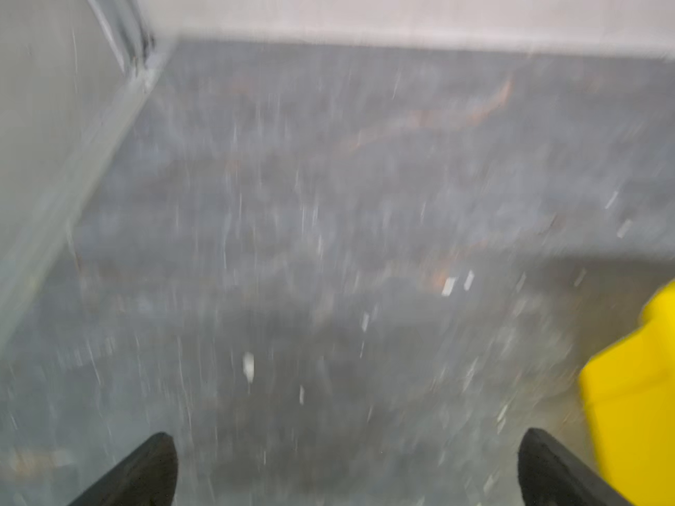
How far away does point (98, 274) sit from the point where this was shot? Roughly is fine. 23cm from the camera.
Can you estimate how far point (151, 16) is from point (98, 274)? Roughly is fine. Roughly 32cm in a straight line.
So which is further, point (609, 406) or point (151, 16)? The more distant is point (151, 16).
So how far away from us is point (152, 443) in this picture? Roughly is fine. The camera is 9cm from point (152, 443).
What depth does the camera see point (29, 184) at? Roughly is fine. Point (29, 184) sits about 30cm away.
